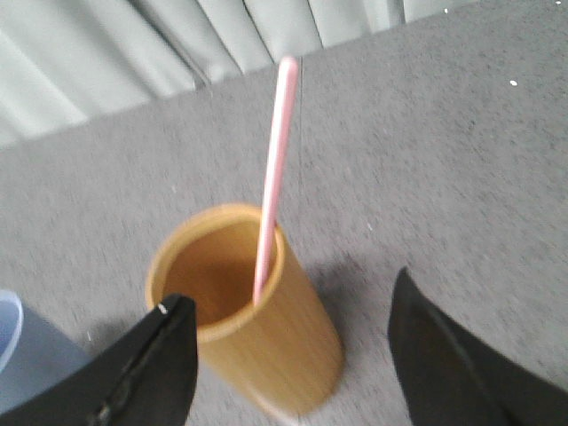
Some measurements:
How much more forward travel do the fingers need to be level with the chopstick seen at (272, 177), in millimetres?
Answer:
107mm
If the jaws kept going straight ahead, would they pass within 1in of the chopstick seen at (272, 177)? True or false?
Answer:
true
